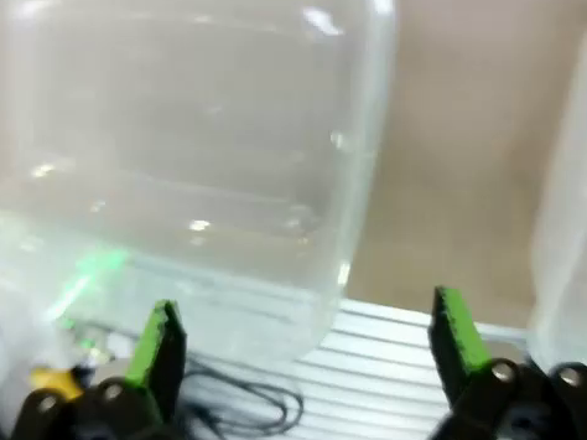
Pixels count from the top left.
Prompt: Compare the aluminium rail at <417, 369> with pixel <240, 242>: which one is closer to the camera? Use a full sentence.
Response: From the camera's viewpoint, the closer of the aluminium rail at <417, 369> and pixel <240, 242> is pixel <240, 242>.

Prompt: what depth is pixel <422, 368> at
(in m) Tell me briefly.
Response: Pixel <422, 368> has a depth from the camera of 0.51 m.

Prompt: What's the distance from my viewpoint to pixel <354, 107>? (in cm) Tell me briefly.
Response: Along the camera's viewing axis, pixel <354, 107> is 26 cm out.

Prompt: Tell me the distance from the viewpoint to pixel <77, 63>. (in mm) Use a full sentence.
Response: From where the picture was taken, pixel <77, 63> is about 288 mm away.

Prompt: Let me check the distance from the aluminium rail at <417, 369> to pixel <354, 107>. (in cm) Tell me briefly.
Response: The aluminium rail at <417, 369> and pixel <354, 107> are 37 cm apart.

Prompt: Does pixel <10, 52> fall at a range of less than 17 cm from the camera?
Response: No

